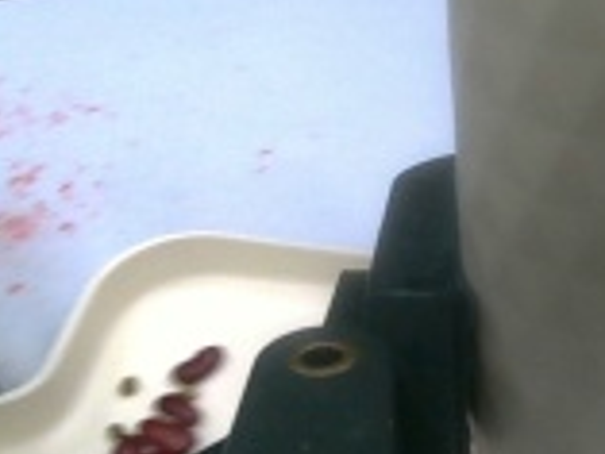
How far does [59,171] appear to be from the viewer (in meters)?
0.349

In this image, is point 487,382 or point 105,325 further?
point 105,325

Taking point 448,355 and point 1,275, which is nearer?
point 448,355

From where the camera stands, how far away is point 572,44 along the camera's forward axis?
5.9 cm

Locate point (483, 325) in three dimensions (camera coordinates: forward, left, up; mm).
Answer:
(81, -18, -10)

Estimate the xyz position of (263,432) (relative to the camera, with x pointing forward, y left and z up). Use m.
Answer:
(0.066, 0.003, -0.016)

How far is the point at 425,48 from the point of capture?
426 millimetres

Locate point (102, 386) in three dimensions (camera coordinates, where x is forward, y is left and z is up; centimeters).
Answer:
(26.1, 5.6, -4.6)

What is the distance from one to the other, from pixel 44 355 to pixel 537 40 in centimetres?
24.1

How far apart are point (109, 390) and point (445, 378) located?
0.646 ft

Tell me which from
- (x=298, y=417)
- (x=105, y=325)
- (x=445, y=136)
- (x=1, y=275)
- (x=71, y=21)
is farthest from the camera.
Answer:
(x=71, y=21)

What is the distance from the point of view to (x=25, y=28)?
437 mm

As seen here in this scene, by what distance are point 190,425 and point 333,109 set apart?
0.577ft

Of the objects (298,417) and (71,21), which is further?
(71,21)

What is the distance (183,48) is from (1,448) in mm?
233

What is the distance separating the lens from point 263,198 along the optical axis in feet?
1.093

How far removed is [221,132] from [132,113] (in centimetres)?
4.0

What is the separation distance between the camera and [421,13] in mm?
456

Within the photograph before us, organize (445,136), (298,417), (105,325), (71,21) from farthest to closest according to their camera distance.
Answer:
(71,21)
(445,136)
(105,325)
(298,417)

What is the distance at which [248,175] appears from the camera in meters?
0.345

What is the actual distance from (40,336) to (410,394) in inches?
8.71

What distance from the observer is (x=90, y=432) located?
0.826 ft

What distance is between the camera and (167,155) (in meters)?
0.356
